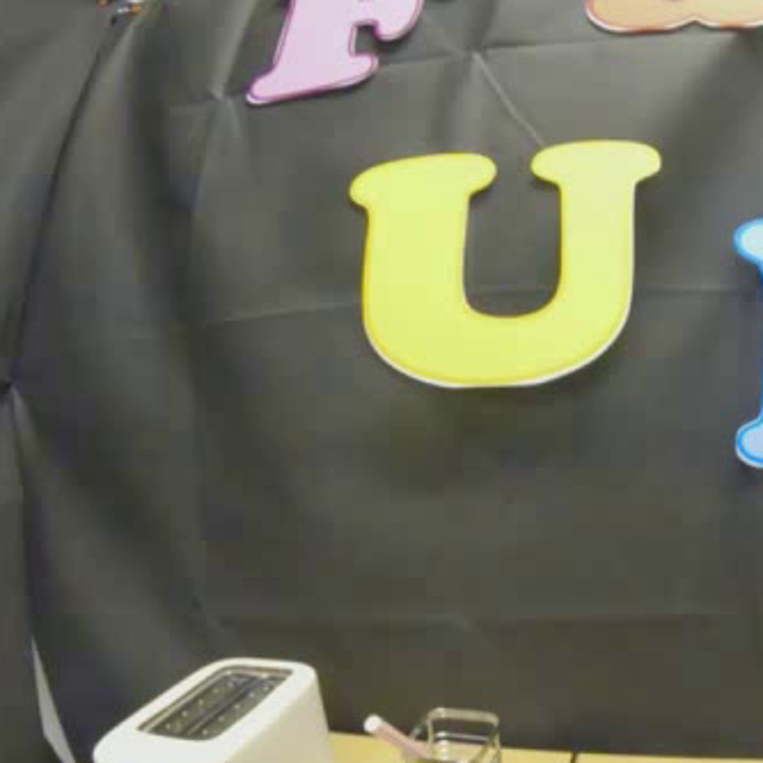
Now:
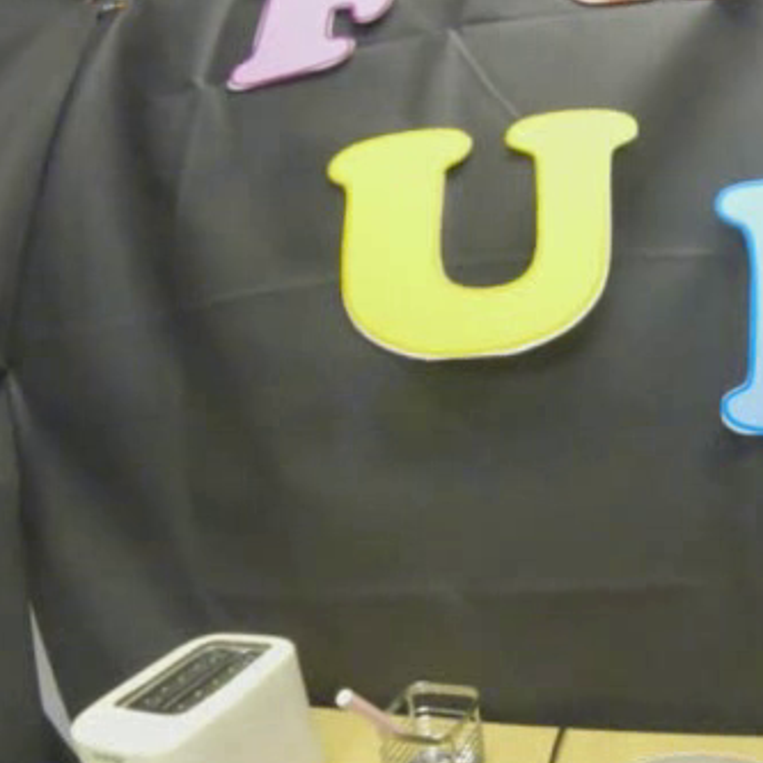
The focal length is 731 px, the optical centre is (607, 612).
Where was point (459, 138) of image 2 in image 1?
[483, 165]
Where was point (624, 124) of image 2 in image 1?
[648, 158]
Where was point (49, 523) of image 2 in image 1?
[52, 539]
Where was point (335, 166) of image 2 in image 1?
[357, 187]
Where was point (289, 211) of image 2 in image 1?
[308, 231]
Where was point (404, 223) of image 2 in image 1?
[426, 249]
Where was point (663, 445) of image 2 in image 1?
[678, 477]
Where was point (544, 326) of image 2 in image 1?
[565, 358]
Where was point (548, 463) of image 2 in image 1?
[566, 492]
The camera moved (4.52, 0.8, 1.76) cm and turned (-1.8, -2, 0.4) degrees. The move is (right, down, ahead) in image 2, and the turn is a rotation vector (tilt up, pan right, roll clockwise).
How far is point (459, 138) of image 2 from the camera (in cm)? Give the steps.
Match in image 1: (483, 165)
Lens distortion: too large to triangulate
Estimated depth: about 65.0 cm
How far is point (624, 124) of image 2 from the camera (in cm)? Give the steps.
Match in image 1: (648, 158)
Lens distortion: too large to triangulate
Estimated depth: about 63.2 cm
